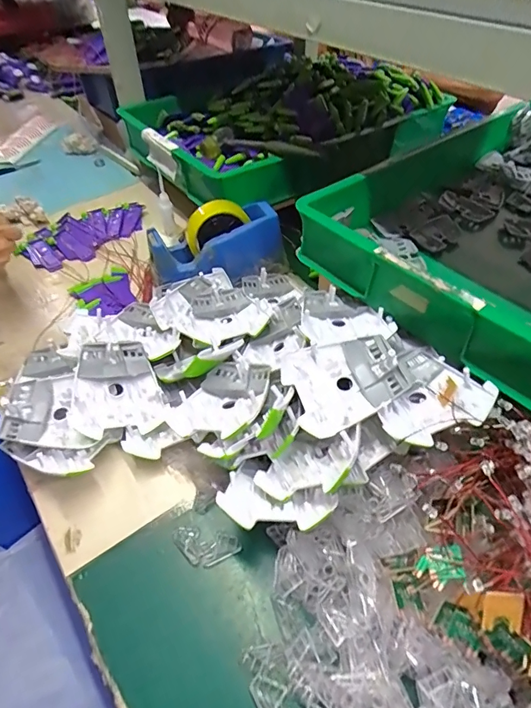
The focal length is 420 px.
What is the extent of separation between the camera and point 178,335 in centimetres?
52.6

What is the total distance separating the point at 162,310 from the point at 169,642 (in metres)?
0.357

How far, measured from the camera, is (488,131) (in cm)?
65.6

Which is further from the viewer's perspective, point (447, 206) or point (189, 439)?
point (447, 206)

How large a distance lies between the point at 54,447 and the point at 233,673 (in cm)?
27.2

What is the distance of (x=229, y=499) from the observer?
0.370m

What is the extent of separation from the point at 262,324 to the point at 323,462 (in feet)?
0.633

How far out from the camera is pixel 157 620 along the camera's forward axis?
1.178ft

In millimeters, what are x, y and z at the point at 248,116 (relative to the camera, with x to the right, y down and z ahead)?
(-30, -416, 736)

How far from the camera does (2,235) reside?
0.549 metres

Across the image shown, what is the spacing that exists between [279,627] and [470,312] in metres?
0.316

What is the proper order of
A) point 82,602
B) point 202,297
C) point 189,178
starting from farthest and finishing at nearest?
point 189,178
point 202,297
point 82,602

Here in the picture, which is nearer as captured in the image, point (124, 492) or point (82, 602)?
point (82, 602)

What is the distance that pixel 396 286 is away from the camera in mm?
439

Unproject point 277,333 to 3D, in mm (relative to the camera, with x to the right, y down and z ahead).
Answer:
(15, -25, 510)

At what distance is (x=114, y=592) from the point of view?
14.63 inches

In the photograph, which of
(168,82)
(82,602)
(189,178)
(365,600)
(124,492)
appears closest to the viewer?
(365,600)

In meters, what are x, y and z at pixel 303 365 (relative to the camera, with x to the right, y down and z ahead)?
(0.039, 0.011, 0.430)

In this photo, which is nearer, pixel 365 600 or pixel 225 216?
pixel 365 600

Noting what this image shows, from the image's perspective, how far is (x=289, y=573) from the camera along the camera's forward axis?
35.4 cm

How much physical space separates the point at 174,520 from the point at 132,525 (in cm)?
4.1

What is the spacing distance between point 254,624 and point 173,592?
7.7 cm

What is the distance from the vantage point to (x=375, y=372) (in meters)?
0.411
